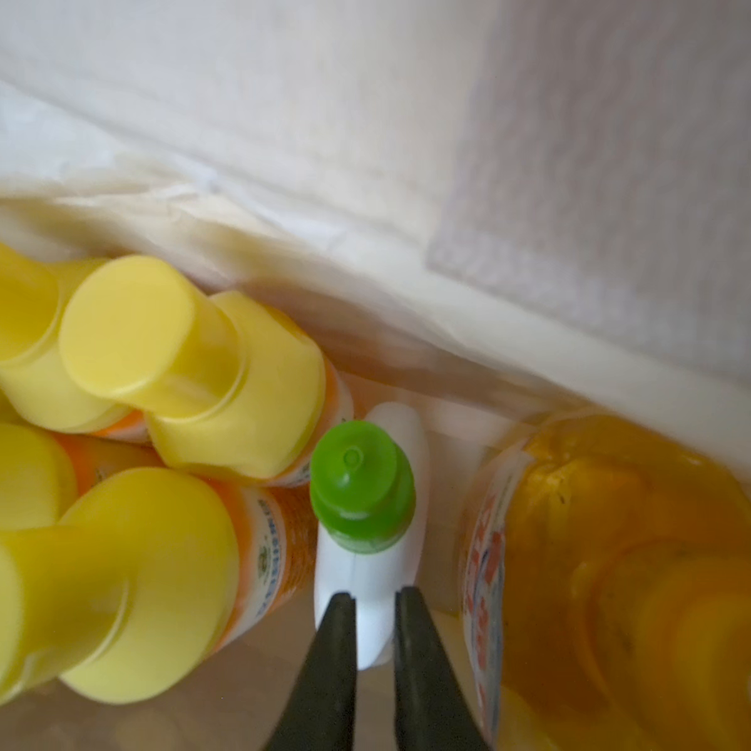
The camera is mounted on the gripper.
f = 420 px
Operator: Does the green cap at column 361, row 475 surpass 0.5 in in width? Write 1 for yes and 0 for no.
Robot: 1
